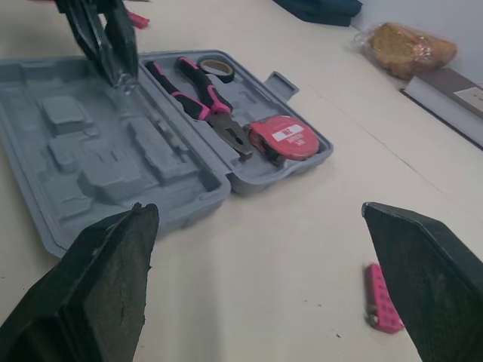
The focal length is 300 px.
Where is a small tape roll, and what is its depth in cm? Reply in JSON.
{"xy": [219, 68], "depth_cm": 36.8}
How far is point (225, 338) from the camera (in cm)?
17.5
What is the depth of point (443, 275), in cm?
6.3
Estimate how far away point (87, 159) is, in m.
0.215
